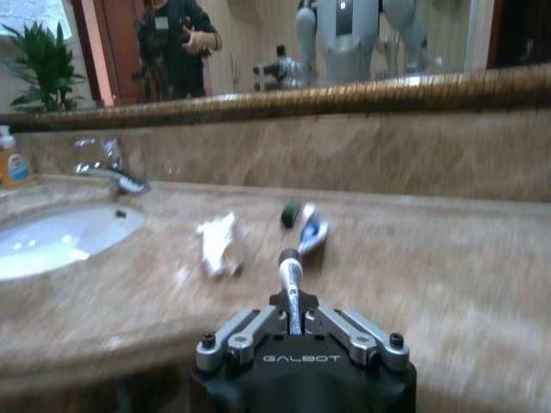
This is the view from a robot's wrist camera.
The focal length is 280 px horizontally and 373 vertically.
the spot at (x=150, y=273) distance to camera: 0.44 m
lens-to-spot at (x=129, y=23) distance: 2.21 m
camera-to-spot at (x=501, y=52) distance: 1.30 m
